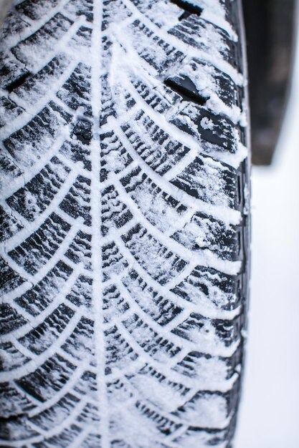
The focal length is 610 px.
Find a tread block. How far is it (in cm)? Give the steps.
Position in the image: (211, 288)
Edges: (178, 284), (241, 293)
Size in the image = √((241 − 178)² + (293 − 284)²) = 64 px
Actual size ≈ 4.6 cm
Distance from the camera = focal length × actual size ÷ size in the image = 610 × 4.6 ÷ 64 = 43.8 cm
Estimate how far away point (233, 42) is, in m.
0.446
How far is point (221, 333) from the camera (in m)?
0.447
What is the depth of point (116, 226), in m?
0.419
